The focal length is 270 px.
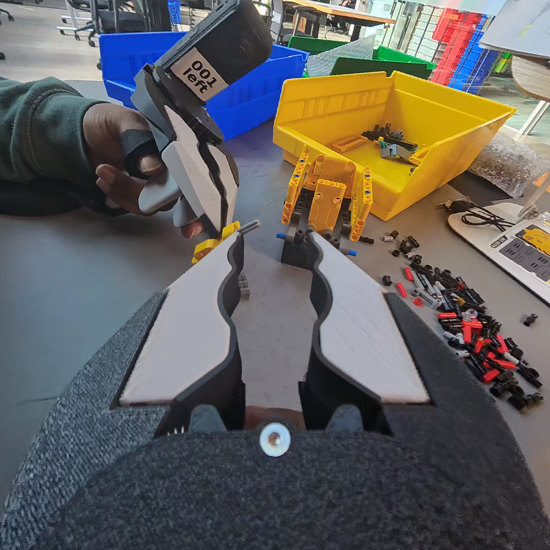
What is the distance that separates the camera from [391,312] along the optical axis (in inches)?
3.38

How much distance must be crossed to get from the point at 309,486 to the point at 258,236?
0.255m

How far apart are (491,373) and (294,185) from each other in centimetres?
21.0

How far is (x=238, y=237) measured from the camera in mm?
127

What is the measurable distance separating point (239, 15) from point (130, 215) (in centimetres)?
20.3

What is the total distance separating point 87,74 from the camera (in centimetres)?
250.5

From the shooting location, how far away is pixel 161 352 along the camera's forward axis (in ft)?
0.243

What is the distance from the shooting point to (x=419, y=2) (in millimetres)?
3871

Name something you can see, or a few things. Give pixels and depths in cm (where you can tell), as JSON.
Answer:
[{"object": "printed sheet", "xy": [549, 253], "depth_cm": 30.5}, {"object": "axle", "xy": [248, 226], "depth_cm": 16.0}, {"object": "green sleeve", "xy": [11, 125], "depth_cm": 24.5}, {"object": "connector", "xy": [214, 242]}]

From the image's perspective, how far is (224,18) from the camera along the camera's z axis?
0.615 ft

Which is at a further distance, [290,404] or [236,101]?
[236,101]

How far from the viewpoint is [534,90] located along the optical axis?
0.826 feet

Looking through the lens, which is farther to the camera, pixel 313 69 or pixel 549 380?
pixel 313 69

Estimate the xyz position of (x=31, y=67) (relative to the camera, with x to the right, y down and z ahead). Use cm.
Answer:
(-222.2, -190.3, 244.5)

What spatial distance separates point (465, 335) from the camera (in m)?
0.225

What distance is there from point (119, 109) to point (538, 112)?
4.390 metres

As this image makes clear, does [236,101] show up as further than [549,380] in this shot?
Yes

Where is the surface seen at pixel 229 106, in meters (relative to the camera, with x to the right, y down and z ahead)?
(-0.065, -0.247, 0.389)
